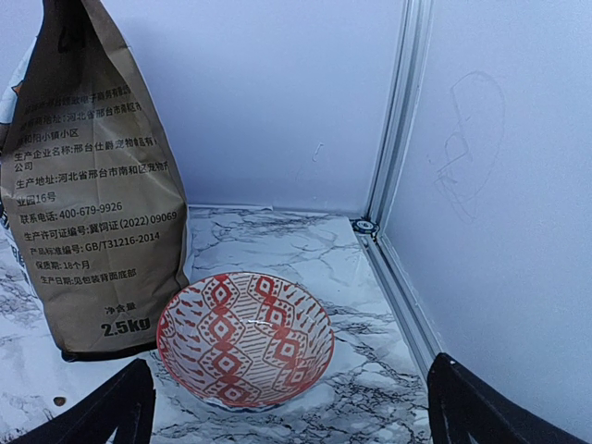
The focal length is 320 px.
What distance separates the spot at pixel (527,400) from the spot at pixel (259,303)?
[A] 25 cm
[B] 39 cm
A
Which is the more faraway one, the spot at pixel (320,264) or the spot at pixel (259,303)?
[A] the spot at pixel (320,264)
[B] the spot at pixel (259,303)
A
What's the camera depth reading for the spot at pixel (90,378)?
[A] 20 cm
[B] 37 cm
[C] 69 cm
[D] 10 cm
A
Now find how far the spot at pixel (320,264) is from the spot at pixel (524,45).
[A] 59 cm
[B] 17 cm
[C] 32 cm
C
